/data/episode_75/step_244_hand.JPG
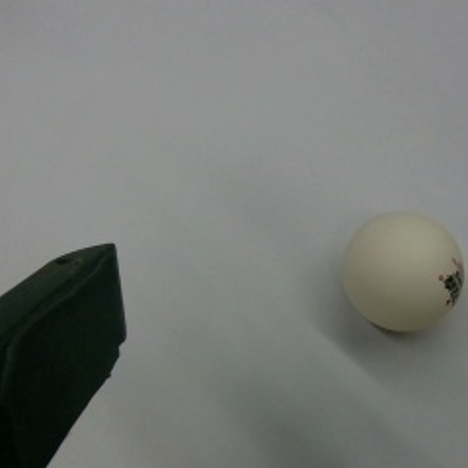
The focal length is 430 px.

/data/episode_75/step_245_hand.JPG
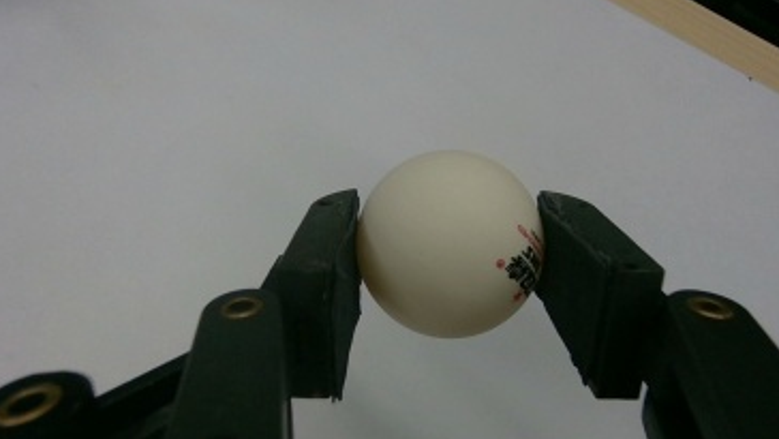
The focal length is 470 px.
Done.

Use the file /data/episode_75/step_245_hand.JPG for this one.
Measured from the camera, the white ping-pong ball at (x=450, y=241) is 8.0 centimetres away.
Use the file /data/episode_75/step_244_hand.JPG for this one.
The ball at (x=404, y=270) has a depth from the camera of 12.6 centimetres.
